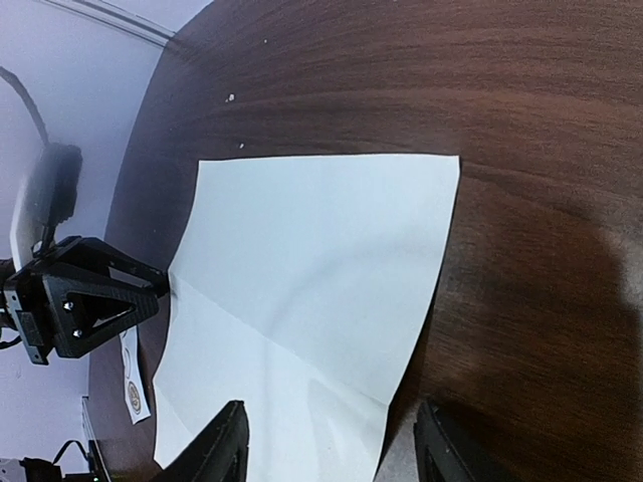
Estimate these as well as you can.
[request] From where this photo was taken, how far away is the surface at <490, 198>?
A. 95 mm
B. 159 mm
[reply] A
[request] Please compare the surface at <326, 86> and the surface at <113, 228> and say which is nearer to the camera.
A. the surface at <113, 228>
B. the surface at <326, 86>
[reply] B
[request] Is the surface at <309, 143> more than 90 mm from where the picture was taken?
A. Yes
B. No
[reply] A
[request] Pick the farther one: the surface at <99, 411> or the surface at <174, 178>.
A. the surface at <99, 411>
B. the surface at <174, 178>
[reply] A
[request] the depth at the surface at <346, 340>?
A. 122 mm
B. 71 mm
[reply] A
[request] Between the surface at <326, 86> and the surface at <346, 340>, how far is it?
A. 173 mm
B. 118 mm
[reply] B
